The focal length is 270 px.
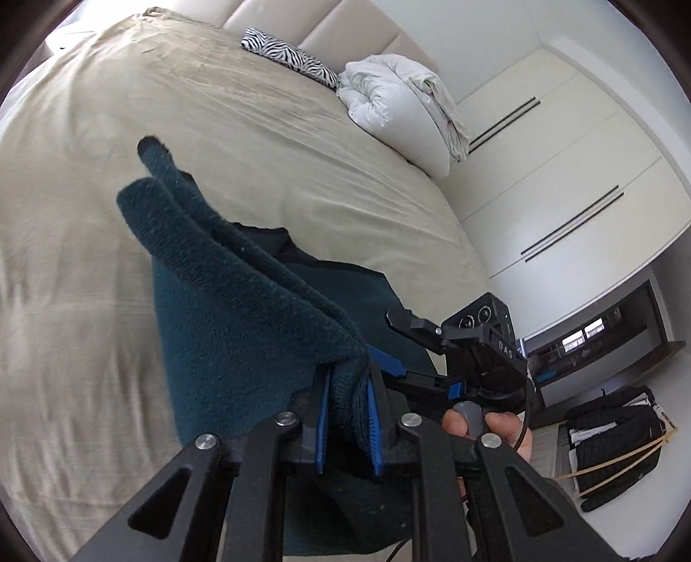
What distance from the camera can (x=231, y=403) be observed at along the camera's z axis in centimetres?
13.0

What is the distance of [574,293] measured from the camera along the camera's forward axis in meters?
1.251

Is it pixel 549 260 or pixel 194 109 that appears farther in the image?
pixel 549 260

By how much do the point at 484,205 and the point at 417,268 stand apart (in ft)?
5.219

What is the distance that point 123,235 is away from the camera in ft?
0.570

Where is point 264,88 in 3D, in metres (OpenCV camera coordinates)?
(-0.239, -0.615, 0.569)

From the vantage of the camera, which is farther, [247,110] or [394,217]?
[394,217]

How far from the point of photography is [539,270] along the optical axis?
4.716ft

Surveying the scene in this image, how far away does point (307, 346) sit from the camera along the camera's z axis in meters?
0.107

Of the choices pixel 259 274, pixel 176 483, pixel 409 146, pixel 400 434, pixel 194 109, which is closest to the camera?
pixel 176 483

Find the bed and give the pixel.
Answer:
(87, 182)

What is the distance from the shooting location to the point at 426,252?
2.095 ft

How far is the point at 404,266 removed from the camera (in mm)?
516

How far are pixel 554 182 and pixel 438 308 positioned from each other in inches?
66.81

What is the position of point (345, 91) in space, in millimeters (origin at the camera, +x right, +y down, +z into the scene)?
(-2, -1035, 1027)

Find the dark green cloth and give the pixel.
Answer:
[242,329]

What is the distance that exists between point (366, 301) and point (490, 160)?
2.006 m

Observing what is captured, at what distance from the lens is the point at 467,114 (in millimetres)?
1711

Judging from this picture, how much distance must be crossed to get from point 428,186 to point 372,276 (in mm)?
940
